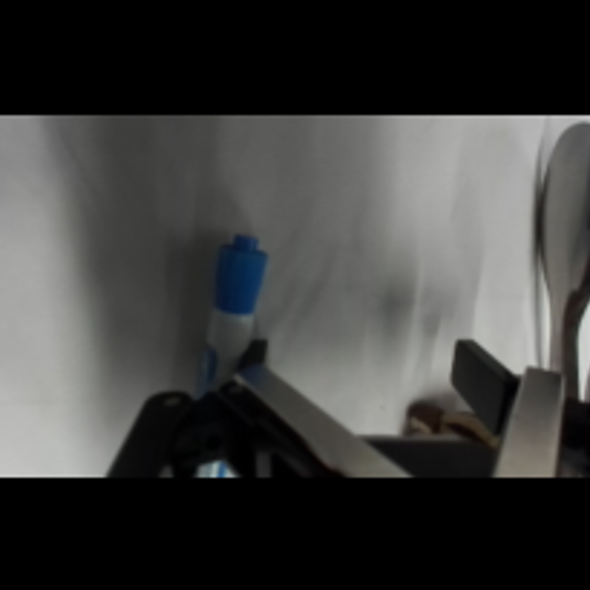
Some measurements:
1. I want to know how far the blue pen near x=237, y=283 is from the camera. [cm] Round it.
The camera is 13 cm from the blue pen near x=237, y=283.
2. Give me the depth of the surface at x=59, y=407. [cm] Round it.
Looks like 14 cm.
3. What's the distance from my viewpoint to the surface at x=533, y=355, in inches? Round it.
8 in.
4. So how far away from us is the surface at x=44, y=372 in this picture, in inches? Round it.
About 5 in from the camera.
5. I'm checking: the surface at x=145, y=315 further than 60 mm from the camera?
yes
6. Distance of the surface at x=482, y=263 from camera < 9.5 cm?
no
